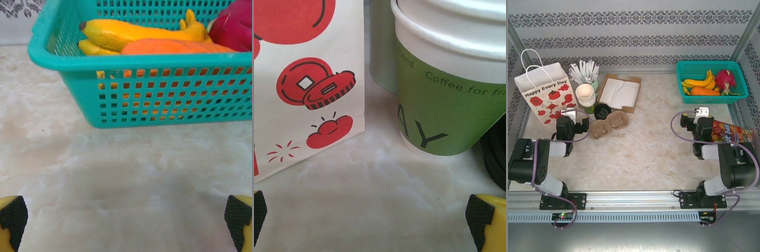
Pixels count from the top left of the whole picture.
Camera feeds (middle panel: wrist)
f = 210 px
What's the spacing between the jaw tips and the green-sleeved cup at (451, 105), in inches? 2.6in
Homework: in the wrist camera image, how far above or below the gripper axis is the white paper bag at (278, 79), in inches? up: 1.8in
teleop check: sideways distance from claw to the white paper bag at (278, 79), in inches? left: 1.9in
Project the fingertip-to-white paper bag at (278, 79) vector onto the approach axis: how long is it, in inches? 1.6in
